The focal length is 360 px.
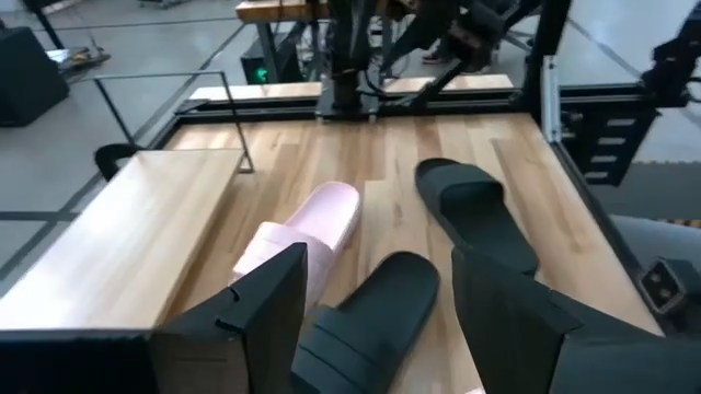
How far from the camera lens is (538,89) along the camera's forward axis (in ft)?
2.183

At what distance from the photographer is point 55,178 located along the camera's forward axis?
2.178 meters

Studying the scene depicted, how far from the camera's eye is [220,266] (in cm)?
47.5

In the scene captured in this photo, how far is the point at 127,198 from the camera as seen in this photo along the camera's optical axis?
0.526 metres

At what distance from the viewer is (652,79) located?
67.9 cm

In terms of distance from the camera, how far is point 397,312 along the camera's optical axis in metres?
0.377

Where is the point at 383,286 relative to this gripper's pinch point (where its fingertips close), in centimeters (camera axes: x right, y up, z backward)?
(2.5, -7.7, -28.6)

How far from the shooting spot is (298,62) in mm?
2217

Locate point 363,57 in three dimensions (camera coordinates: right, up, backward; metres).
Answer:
(0.020, 0.271, -0.673)

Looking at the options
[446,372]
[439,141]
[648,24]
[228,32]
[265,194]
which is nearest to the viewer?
[446,372]

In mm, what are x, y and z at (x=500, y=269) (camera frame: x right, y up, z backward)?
(35, -17, -84)

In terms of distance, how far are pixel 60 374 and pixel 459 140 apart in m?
0.671

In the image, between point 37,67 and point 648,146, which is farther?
point 37,67

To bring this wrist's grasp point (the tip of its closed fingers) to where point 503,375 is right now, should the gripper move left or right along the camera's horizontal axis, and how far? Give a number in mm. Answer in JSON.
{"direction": "right", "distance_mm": 22}

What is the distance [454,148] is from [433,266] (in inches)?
11.71

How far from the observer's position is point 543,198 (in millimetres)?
524

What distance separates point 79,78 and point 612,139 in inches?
167.10

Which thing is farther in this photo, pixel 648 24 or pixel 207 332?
pixel 648 24

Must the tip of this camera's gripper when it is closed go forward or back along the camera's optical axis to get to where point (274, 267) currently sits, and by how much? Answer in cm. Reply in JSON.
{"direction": "back", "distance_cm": 2.2}

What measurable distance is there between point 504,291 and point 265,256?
1.195ft

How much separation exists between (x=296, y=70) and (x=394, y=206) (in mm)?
1860

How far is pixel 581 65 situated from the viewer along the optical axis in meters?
2.868

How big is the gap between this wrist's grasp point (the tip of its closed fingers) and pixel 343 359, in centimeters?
23.5

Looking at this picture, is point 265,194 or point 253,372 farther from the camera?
point 265,194

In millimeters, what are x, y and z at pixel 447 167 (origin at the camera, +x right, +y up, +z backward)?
(137, 47, -513)

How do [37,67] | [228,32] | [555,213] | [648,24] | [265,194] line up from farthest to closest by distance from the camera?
[228,32] > [648,24] > [37,67] > [265,194] > [555,213]

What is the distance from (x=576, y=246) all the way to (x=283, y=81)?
1.783 metres
